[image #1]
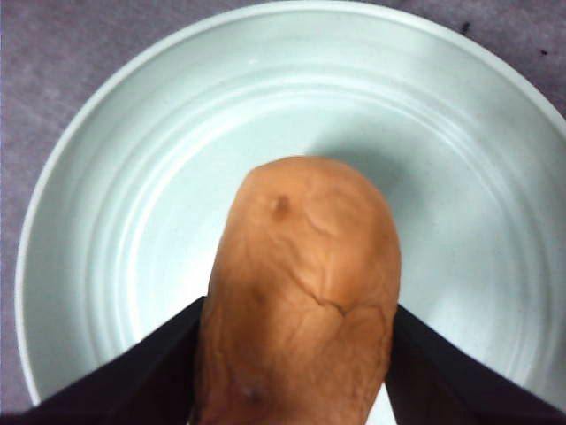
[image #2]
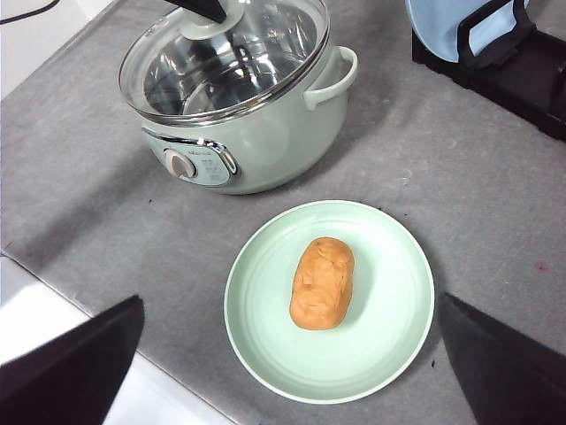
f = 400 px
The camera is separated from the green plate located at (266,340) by 383 mm.
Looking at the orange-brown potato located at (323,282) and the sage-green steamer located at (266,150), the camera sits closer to the orange-brown potato.
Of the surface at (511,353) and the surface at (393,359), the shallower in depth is the surface at (511,353).
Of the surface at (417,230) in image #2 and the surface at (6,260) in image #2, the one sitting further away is the surface at (6,260) in image #2.
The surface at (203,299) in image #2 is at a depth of 431 mm.
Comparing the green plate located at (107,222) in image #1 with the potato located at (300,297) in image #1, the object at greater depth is the green plate.
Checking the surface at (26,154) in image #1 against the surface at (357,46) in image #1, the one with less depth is the surface at (357,46) in image #1.
